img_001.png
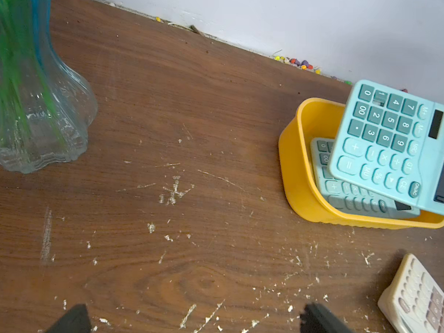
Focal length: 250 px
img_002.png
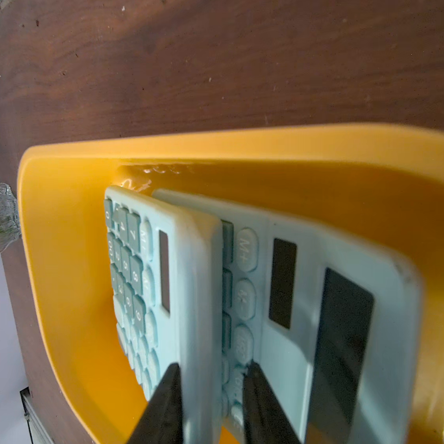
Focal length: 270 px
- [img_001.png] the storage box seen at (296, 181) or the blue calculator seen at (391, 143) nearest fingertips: The storage box.
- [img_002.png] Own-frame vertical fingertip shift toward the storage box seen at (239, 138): Up.
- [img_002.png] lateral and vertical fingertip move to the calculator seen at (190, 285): 0.6 centimetres to the left, then 4.1 centimetres up.
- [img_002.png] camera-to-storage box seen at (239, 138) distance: 5.3 centimetres.
